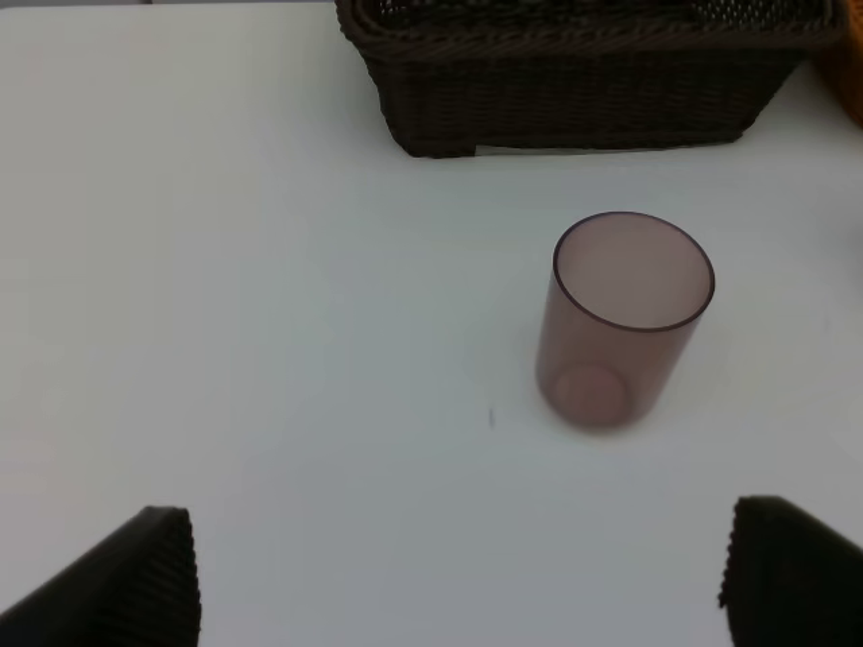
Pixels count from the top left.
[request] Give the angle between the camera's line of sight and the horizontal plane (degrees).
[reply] 52°
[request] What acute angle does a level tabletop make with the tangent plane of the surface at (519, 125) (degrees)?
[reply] 79°
